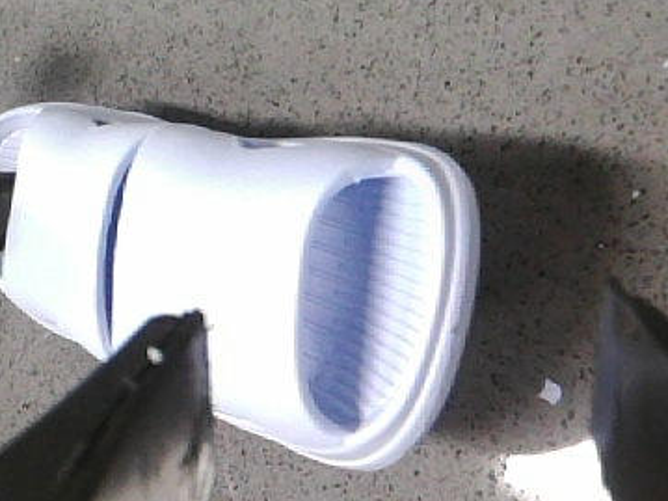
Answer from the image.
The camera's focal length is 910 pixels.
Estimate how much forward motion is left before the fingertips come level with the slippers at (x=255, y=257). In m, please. 0.145
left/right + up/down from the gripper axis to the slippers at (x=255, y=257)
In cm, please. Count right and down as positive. (-4.1, 6.3)
